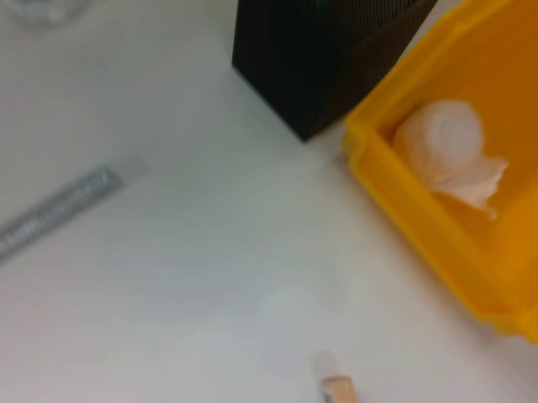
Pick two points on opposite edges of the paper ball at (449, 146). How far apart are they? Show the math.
True size: about 6.4 cm
Endpoints: (416, 110), (493, 194)
Apparent size = sqrt((493 - 416)^2 + (194 - 110)^2) = 114 px
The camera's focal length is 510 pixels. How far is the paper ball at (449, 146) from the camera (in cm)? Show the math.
Distance from the camera = focal length * true size / apparent size = 510 * 6.4 / 114 = 28.6 cm
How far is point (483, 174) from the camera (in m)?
0.287
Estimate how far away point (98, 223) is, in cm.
27.7
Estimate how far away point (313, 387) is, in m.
0.270
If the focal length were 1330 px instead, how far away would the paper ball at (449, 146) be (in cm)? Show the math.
Distance from the camera = focal length * true size / apparent size = 1330 * 6.4 / 114 = 74.7 cm
